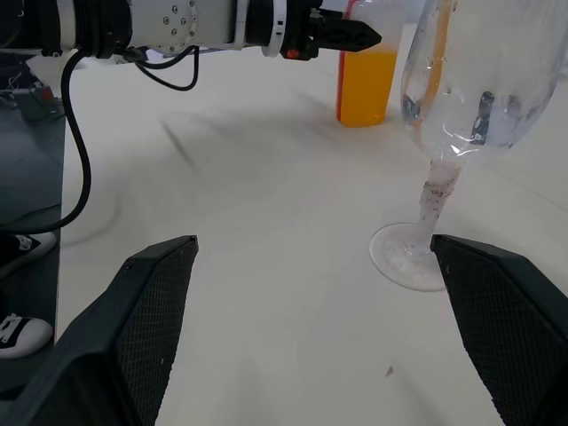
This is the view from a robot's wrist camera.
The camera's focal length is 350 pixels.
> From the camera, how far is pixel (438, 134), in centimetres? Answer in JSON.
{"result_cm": 18.9}
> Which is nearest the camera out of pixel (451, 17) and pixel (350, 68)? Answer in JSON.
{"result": "pixel (451, 17)"}
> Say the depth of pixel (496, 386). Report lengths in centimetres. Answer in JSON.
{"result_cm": 7.4}
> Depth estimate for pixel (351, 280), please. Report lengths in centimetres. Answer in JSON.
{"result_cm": 24.2}
